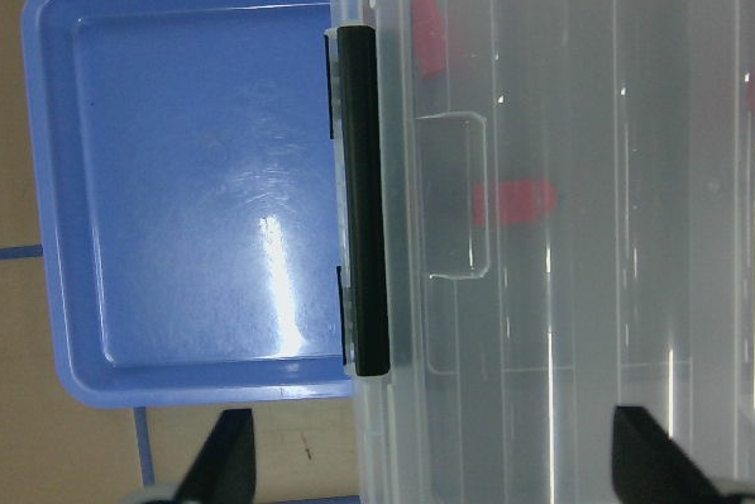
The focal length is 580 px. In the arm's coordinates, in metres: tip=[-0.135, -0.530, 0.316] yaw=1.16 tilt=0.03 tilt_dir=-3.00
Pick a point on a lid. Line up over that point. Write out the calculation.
Lid: pixel (184, 161)
Going straight down, the gripper lands at: (413, 243)
Offset right in the image ≈ -0.182 m
Offset up in the image ≈ 0.068 m
Image right, in the arm's axes = (cos(yaw), sin(yaw)) = (cos(1.16), sin(1.16)) = (0.399, 0.917)
Image up, in the arm's axes = (-sin(yaw), cos(yaw)) = (-0.917, 0.399)
Move = offset right * image right + offset up * image up = -0.182 * (0.399, 0.917) + 0.068 * (-0.917, 0.399) = (-0.135, -0.140) m
New position = tip + move = (-0.135, -0.530) + (-0.135, -0.140) = (-0.270, -0.670) m
Distance to move = sqrt((-0.135)^2 + (-0.140)^2) = 0.194 m
Already lined up (within 0.02 m)? 0.194 >= 0.02, so no
